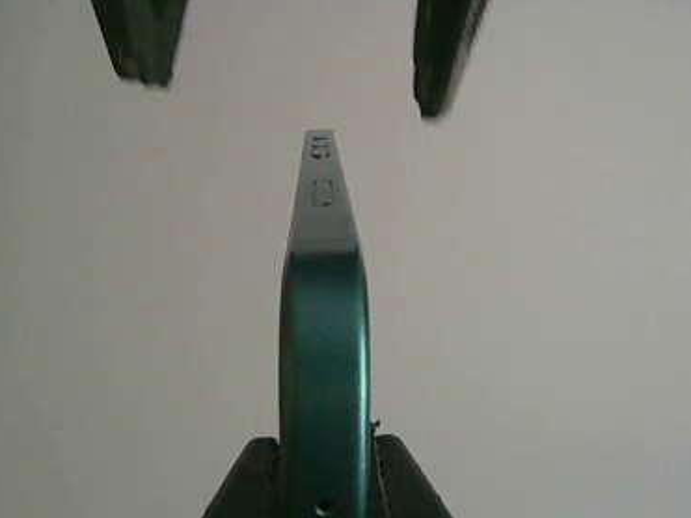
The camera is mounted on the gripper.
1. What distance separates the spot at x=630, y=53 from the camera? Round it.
~0.53 m
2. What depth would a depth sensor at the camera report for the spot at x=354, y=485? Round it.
~0.07 m
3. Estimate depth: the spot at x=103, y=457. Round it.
~0.53 m
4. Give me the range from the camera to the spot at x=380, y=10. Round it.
~0.52 m
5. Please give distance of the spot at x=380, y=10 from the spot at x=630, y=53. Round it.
~0.19 m
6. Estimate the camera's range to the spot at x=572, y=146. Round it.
~0.54 m
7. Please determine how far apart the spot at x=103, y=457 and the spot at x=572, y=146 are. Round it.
~0.41 m
